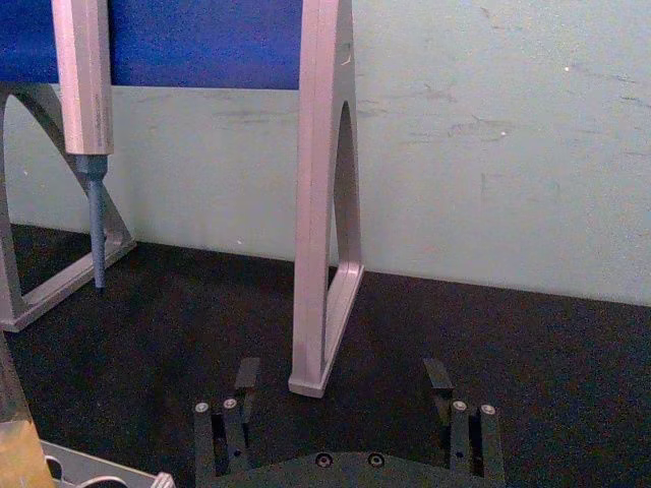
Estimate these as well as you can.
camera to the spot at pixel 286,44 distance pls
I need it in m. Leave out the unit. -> 0.234
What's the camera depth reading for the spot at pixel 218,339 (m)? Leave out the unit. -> 0.344
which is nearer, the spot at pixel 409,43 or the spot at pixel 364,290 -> spot at pixel 409,43
